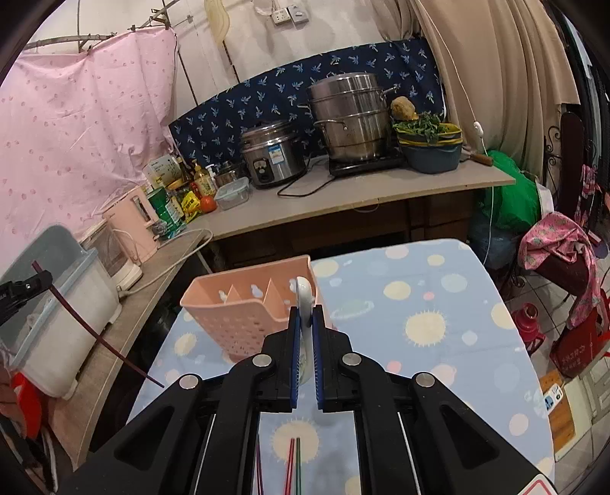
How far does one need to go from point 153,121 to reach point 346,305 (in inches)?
49.77

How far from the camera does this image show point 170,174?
108.7cm

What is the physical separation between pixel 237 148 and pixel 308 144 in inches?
15.33

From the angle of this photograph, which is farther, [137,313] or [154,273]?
[154,273]

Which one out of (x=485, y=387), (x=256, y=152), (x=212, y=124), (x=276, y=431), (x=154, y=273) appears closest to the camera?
(x=485, y=387)

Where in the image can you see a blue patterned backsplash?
(305, 84)

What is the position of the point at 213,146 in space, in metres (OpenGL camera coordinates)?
(-0.522, 0.611, -1.145)

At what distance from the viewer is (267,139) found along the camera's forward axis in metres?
0.846

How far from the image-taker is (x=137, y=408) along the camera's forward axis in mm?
302

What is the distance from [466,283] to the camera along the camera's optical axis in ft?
1.108

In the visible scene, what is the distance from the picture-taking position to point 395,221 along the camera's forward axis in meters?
0.784

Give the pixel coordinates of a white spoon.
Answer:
(304,301)

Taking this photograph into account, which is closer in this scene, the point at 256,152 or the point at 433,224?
the point at 433,224

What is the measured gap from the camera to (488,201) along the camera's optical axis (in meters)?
0.693

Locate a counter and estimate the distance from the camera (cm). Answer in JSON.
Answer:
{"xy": [343, 198], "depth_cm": 67.6}

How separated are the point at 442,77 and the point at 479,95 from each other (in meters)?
0.193

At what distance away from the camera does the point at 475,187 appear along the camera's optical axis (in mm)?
552

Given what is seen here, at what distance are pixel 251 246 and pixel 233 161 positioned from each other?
2.046ft

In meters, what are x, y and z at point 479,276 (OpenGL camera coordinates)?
(0.308, -0.036, -0.339)

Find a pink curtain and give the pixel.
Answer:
(76,126)

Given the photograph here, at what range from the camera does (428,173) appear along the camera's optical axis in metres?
0.677
